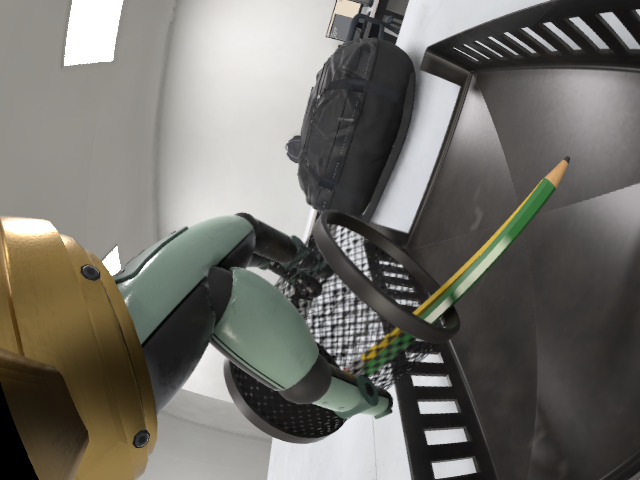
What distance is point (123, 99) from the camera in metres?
2.06

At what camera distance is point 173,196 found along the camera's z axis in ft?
10.94

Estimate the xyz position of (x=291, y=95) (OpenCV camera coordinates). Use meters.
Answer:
(-0.285, -1.443, 2.721)

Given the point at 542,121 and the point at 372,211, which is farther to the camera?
the point at 372,211

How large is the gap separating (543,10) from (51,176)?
2.46m

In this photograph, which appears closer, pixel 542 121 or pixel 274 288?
pixel 274 288

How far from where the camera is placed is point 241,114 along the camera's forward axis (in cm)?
282.7

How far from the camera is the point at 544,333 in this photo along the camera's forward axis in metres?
0.13

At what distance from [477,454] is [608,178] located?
0.18 metres

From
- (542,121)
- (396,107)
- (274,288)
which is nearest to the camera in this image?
(274,288)

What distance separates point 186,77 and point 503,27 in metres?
3.30

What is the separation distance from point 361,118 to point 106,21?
2348mm

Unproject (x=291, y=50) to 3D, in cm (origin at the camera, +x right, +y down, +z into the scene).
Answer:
(-27.7, -184.2, 247.8)

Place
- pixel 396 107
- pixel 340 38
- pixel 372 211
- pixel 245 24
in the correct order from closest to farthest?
pixel 396 107 → pixel 372 211 → pixel 340 38 → pixel 245 24

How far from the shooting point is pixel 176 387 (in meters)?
0.06

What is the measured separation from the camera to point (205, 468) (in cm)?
247.8

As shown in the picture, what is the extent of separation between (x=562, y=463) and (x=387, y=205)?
0.48m

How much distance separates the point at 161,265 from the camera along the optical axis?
65mm

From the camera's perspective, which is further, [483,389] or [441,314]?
[483,389]

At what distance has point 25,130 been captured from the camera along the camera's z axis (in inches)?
42.84

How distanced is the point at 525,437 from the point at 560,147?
0.596 ft

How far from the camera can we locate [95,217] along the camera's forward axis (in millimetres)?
2151

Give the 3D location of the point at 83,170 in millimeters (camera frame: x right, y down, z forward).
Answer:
(-1910, -561, 1824)
